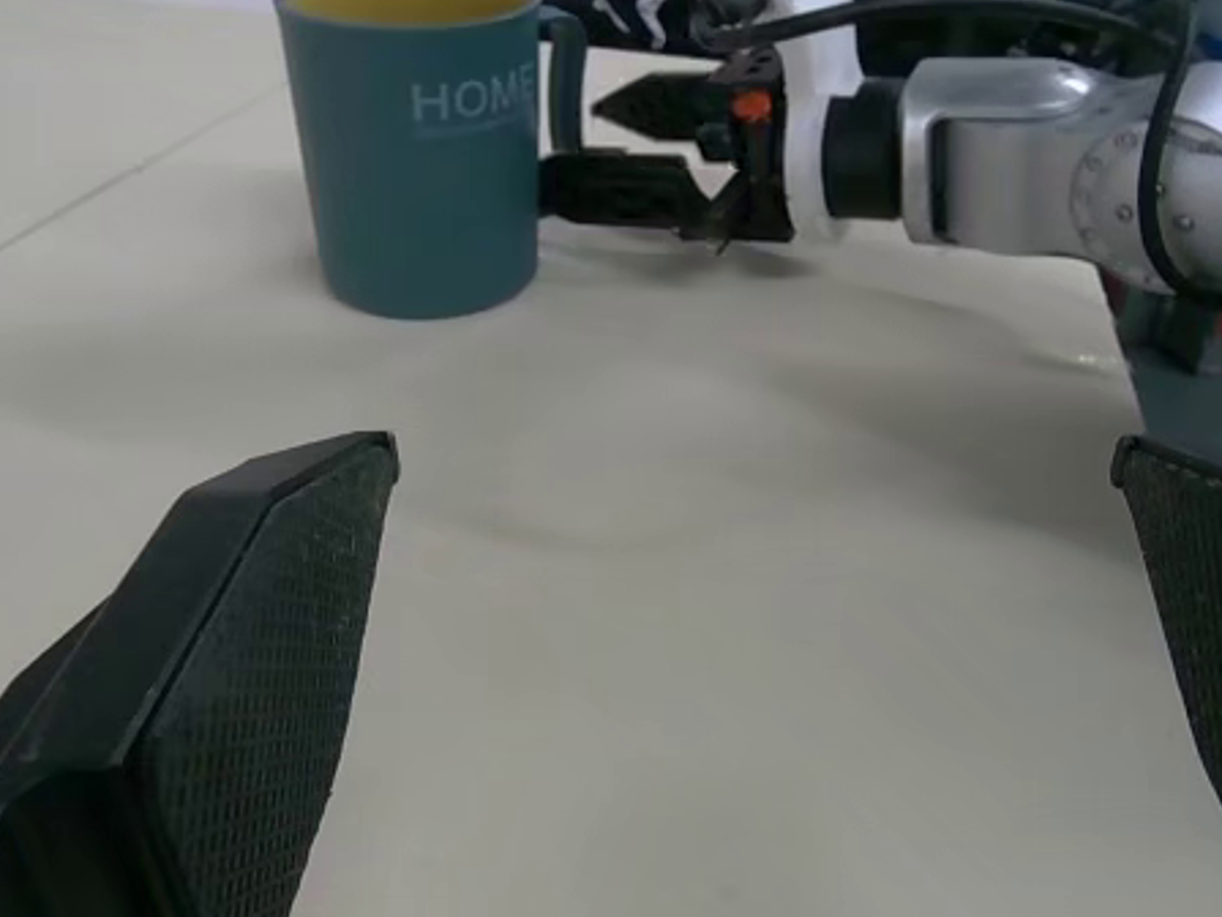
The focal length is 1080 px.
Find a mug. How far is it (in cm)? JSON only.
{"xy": [421, 146], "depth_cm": 33.2}
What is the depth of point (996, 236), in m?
0.348
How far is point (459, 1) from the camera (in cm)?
37.7
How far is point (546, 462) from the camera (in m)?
0.296
